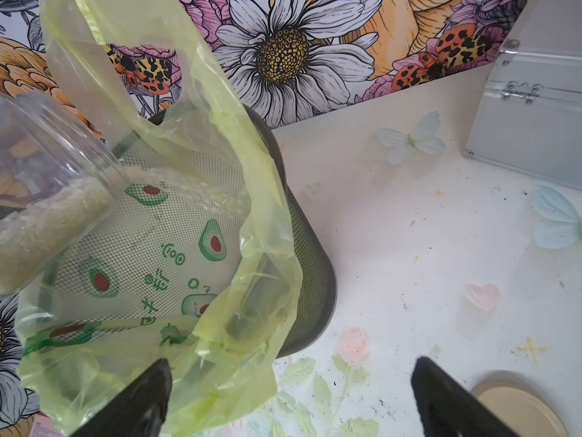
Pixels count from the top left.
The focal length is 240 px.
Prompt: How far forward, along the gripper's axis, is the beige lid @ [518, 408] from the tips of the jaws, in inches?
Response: Looks like 3.7 inches.

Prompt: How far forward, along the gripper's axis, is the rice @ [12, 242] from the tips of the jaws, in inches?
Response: Looks like 2.6 inches.

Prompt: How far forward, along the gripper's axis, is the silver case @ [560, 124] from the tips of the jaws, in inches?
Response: Looks like 8.9 inches.

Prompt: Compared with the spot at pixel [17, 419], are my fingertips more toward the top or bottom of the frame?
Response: The fingertips are closer to the top edge than the spot at pixel [17, 419].

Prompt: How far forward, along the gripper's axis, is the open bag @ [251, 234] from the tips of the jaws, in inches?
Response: Looks like 2.5 inches.

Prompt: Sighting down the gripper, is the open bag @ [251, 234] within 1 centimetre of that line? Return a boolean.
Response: false

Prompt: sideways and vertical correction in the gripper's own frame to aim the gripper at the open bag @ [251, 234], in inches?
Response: Move the gripper 1.0 inches left and 0.8 inches up.

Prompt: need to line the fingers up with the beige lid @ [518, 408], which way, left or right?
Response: For the beige lid @ [518, 408], it's right.

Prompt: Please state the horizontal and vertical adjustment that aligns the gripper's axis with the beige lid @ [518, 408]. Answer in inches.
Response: You'd move 9.6 inches right and 7.5 inches down.

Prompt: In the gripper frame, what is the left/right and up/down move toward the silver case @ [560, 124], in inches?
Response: It's 11.5 inches right and 2.5 inches up.

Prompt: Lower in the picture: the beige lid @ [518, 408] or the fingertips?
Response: The beige lid @ [518, 408] is lower in the picture.

